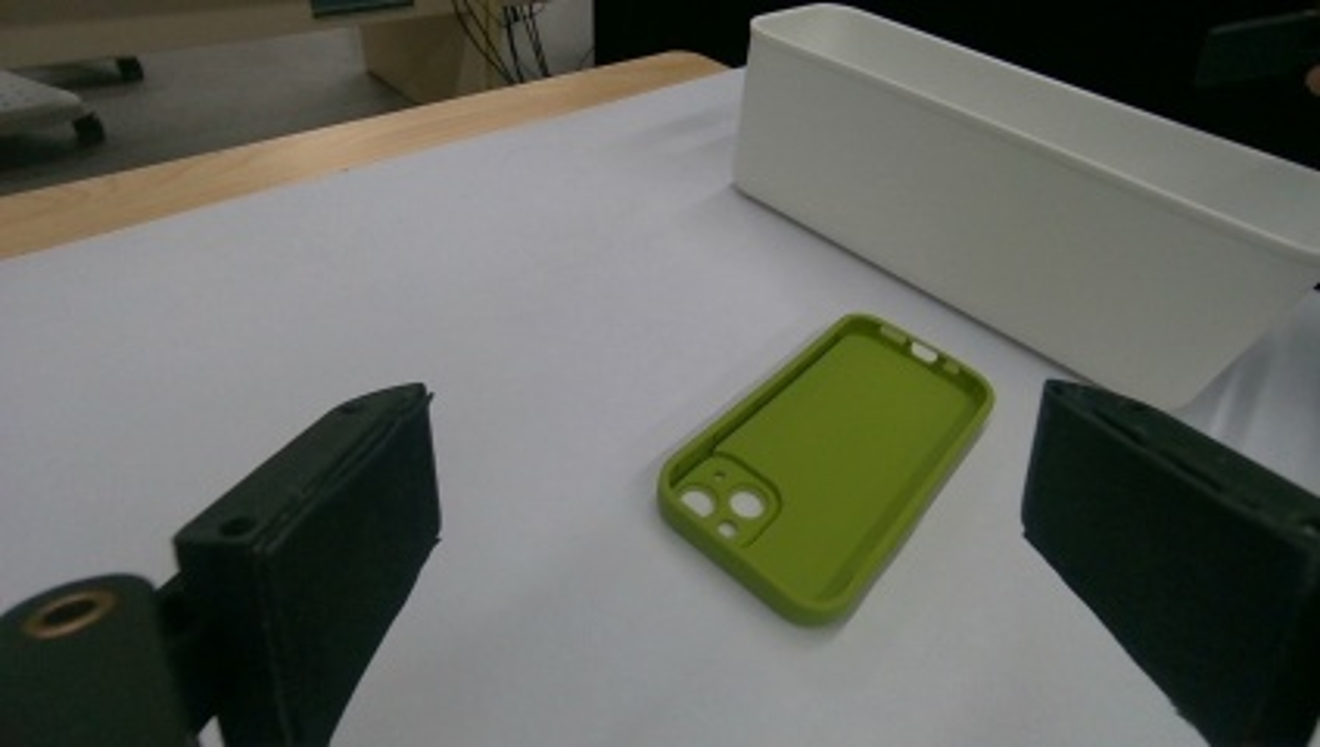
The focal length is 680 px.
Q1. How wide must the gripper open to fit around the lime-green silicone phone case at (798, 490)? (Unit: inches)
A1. Probably around 3.0 inches.

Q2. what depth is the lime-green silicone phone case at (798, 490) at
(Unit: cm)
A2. 24.7 centimeters from the camera.

